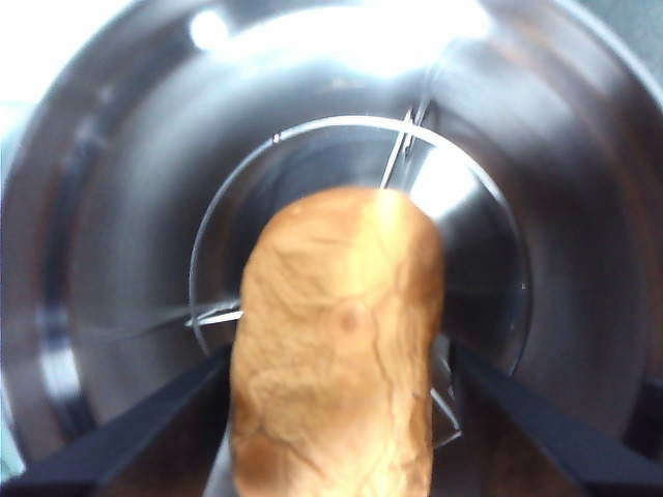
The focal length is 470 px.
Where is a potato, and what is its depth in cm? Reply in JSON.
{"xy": [342, 284], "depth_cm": 9.6}
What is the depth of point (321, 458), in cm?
9.4
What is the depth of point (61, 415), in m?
0.116
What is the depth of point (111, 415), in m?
0.123
